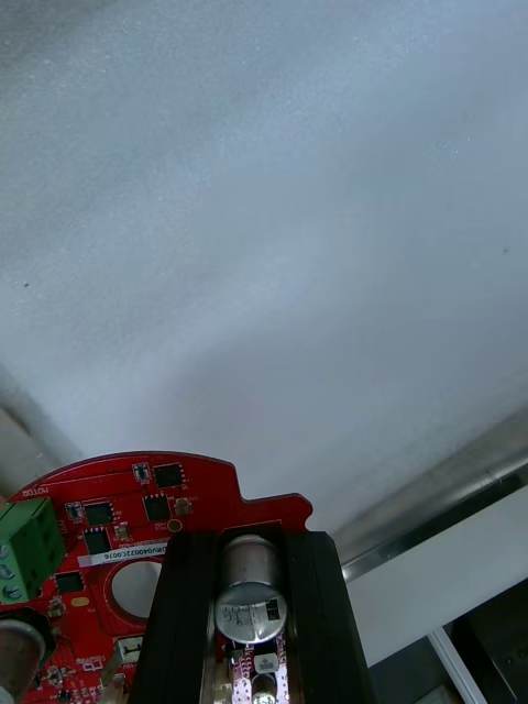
Question: How far back from the lens is the tray at x=441, y=494 in centimeters?
Answer: 22.0 centimeters.

Question: How much farther into the scene does the surface at x=35, y=56 lie than the circuit board at x=109, y=517 in centimeters?
Answer: 3.4 centimeters.

Question: how far is the circuit board at x=109, y=517 from the surface at x=35, y=56 in real life
Answer in centimeters.
Answer: 14.2 centimeters.

